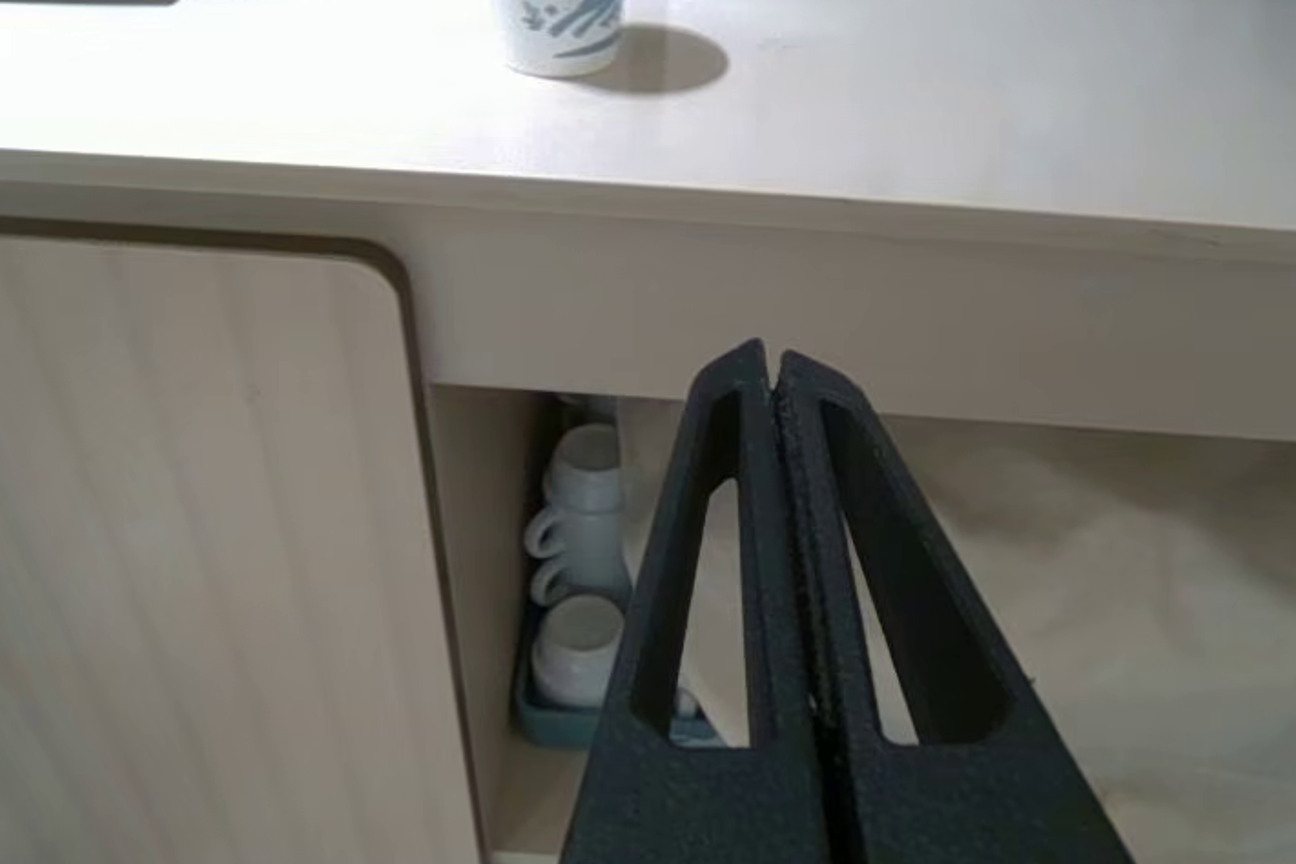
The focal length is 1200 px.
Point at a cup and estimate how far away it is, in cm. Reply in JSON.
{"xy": [575, 649], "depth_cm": 79.8}
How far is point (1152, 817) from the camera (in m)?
0.769
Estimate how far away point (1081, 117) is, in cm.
49.1
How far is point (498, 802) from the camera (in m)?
0.788
